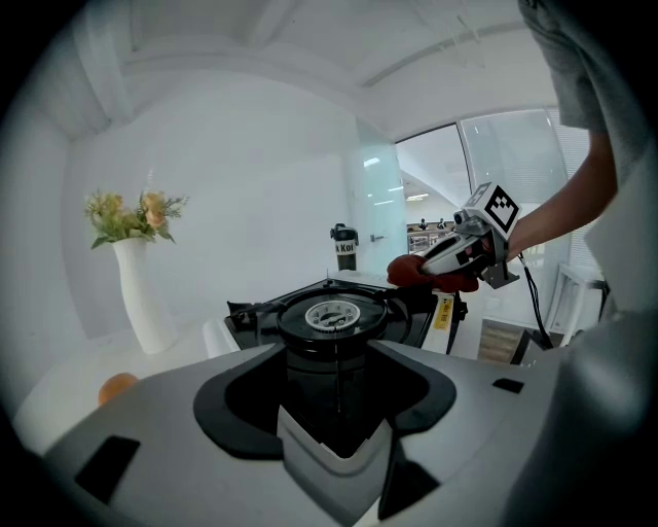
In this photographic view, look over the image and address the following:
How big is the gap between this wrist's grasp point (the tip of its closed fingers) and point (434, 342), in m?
0.09

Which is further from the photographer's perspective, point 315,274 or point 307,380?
point 315,274

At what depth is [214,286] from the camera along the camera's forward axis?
805 mm

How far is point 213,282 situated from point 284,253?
1.618 ft

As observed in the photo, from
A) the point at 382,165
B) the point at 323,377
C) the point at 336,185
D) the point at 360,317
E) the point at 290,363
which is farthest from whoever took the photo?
the point at 382,165

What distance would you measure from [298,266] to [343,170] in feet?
3.18

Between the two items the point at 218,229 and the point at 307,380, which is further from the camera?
the point at 218,229

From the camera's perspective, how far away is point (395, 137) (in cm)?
174.0

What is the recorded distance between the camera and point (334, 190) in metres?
1.27

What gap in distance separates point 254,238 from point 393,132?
226.9 centimetres

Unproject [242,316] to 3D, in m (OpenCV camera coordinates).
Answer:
(-0.114, 0.069, 0.186)

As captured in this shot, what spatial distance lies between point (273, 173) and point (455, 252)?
1.12 m

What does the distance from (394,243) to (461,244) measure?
1831mm

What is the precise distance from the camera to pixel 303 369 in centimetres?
11.5

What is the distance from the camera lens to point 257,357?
0.268ft

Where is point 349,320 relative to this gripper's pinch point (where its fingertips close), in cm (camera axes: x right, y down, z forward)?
(1.7, 1.3, 6.6)

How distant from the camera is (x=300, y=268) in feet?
3.77

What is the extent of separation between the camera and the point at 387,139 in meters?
1.69

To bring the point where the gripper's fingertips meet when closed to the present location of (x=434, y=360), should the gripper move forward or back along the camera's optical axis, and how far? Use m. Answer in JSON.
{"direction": "back", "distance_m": 0.042}

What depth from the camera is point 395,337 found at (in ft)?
0.46

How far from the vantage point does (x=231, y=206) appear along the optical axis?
823mm

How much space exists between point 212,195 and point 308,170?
716 millimetres

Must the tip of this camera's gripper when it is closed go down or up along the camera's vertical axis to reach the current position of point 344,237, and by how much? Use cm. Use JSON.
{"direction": "up", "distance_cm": 15.5}

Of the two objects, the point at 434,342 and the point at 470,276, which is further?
the point at 470,276

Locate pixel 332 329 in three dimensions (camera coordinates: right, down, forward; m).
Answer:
(0.005, 0.068, 0.155)

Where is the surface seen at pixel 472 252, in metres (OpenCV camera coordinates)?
(0.217, -0.018, 0.185)

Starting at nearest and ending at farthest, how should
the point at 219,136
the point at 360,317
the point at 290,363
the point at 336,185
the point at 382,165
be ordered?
the point at 290,363, the point at 360,317, the point at 219,136, the point at 336,185, the point at 382,165
